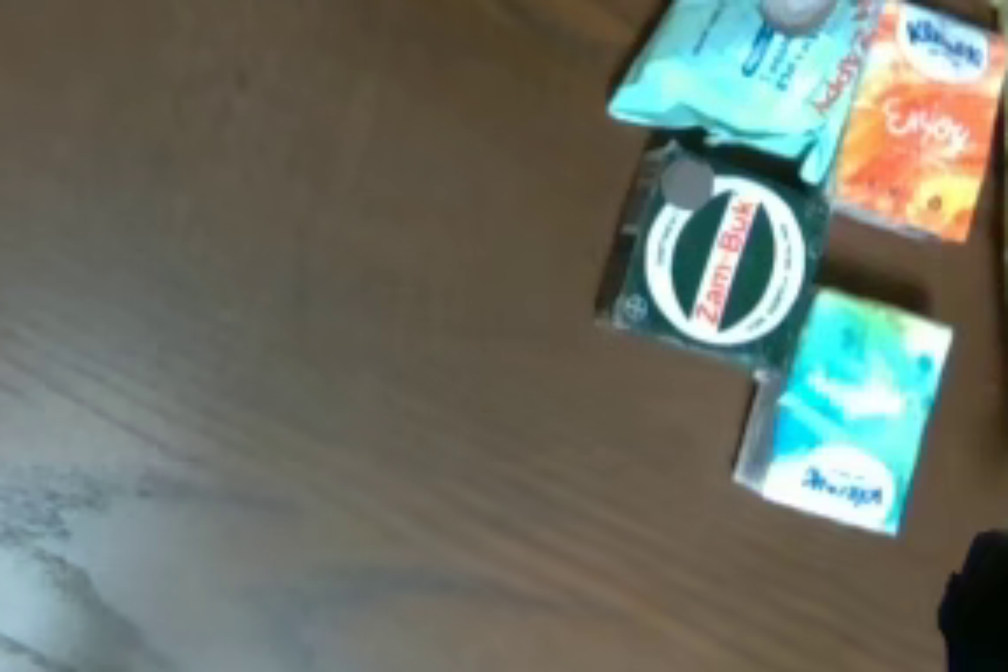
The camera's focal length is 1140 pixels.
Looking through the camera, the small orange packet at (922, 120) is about 37.9 cm away.
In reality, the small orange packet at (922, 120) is 4.8 cm wide.
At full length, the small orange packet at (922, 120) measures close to 7.2 cm.
